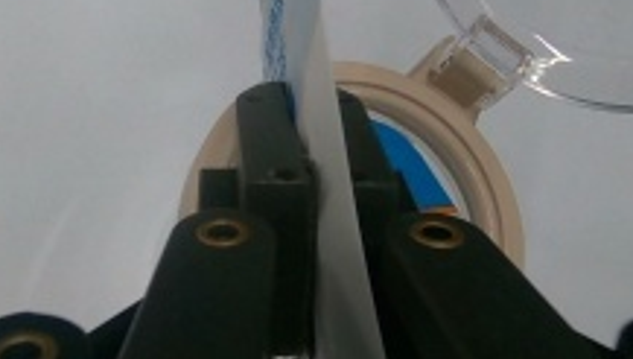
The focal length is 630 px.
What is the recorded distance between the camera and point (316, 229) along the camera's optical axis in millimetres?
89

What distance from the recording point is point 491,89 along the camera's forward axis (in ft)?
0.520

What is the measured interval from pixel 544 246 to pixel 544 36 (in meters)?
0.147

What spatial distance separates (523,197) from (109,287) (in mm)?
172

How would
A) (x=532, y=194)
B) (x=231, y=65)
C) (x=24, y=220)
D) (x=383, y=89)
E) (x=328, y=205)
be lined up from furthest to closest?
1. (x=532, y=194)
2. (x=231, y=65)
3. (x=24, y=220)
4. (x=383, y=89)
5. (x=328, y=205)

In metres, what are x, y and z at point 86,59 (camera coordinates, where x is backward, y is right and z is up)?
(-0.231, -0.088, 0.046)

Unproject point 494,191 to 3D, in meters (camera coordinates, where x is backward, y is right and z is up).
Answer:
(-0.158, 0.042, -0.003)

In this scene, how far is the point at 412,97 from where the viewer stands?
15.8 cm

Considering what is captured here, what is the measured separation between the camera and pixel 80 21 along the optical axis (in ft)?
0.771

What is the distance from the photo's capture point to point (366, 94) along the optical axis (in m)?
0.156

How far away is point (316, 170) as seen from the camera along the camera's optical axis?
3.61 inches

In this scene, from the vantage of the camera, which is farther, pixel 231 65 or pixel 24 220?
pixel 231 65

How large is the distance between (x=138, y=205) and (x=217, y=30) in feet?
0.263

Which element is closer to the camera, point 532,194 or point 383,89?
point 383,89

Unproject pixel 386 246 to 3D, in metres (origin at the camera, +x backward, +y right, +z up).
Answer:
(-0.079, 0.008, -0.008)

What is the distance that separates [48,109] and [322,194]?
0.167m

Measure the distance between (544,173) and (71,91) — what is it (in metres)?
0.199

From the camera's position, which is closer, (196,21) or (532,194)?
(196,21)

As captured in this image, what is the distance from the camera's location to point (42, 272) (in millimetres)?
205

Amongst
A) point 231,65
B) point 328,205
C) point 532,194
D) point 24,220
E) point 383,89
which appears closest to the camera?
point 328,205

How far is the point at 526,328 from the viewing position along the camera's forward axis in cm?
6.6

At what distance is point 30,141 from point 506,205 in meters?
0.159

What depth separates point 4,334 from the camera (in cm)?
6.3
